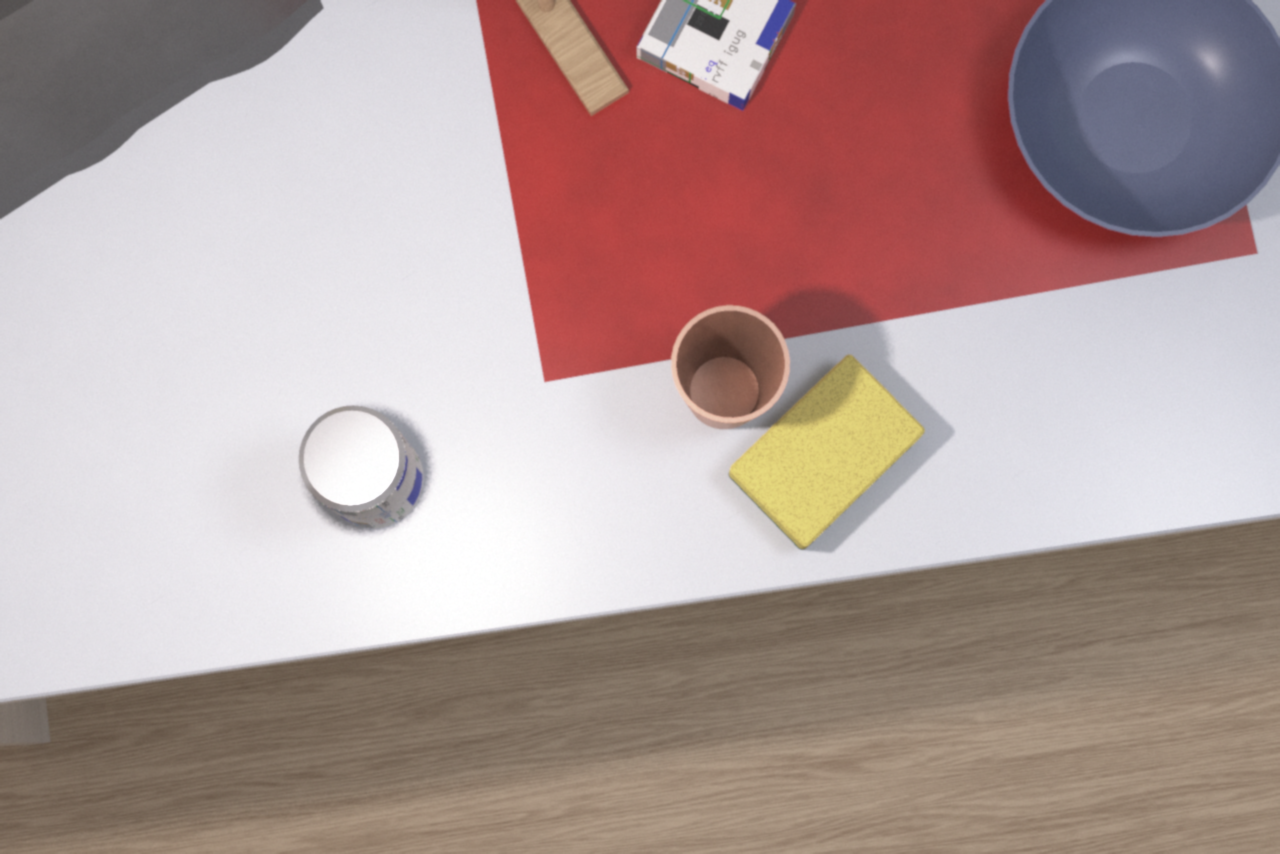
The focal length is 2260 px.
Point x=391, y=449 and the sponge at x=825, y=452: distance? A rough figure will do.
About 1 foot.
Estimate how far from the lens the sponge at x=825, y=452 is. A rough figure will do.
About 5 feet.
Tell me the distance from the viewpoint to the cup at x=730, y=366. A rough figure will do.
About 5 feet.
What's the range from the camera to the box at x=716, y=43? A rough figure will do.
About 5 feet.
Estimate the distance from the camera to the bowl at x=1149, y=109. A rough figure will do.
About 5 feet.
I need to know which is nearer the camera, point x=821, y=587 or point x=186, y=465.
Point x=186, y=465.
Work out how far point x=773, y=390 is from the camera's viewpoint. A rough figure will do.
About 5 feet.
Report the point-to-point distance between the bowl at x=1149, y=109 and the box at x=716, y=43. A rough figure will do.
About 1 foot.
